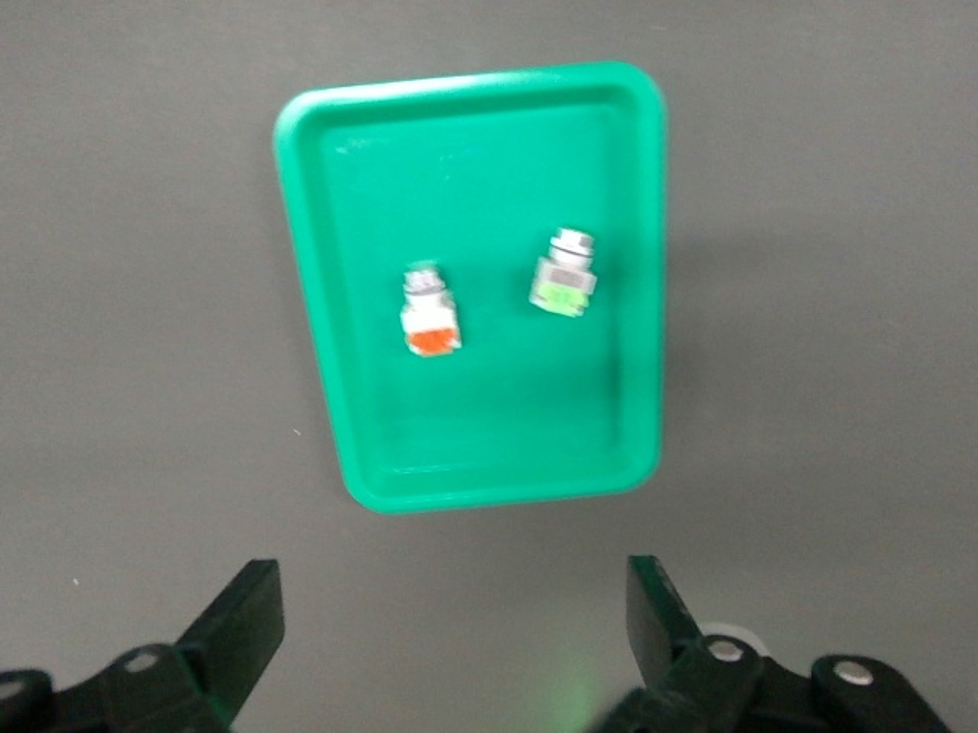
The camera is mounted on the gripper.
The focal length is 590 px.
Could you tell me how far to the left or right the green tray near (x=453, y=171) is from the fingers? Left by 2.0 cm
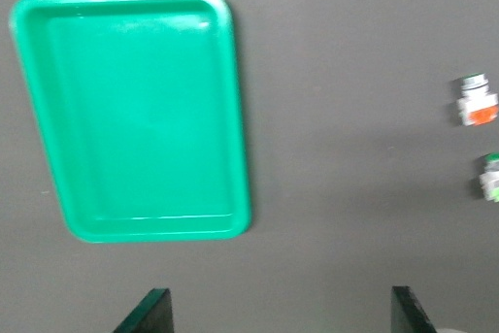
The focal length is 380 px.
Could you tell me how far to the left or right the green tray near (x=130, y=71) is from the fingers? Left by 22.1 cm
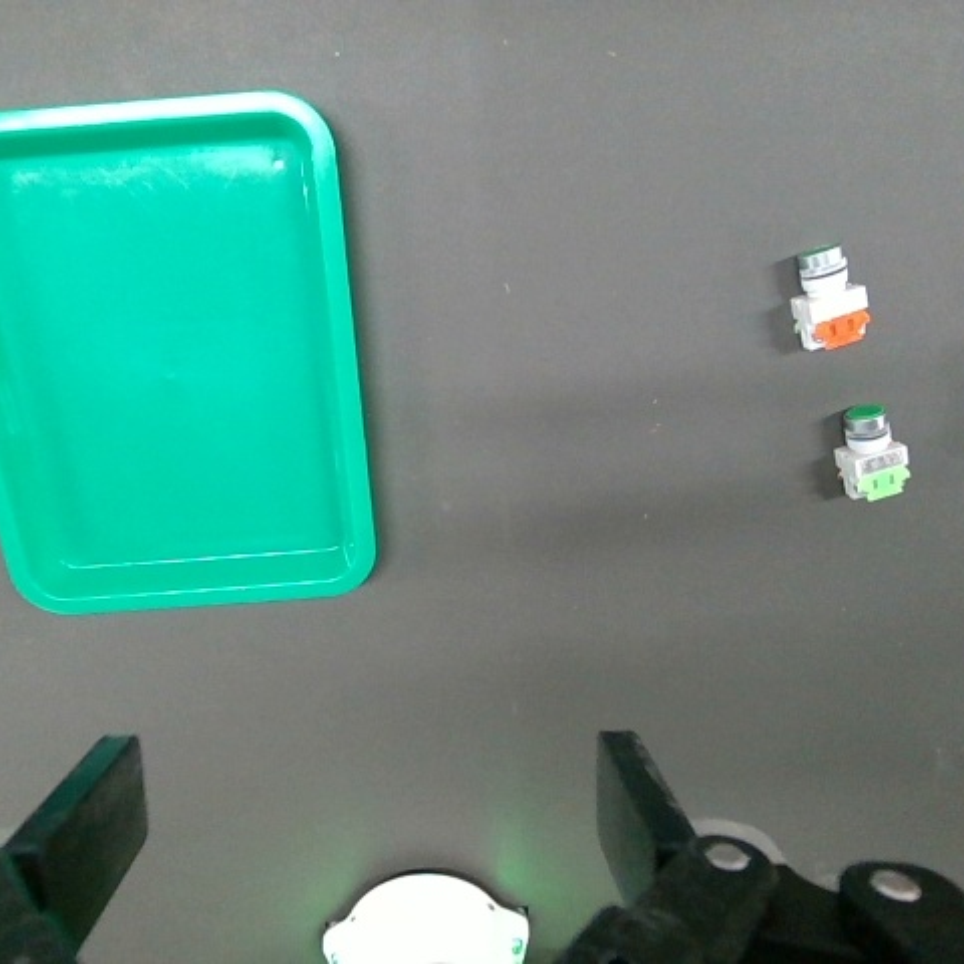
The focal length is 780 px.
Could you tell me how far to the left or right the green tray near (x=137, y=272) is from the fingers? Left by 17.6 cm
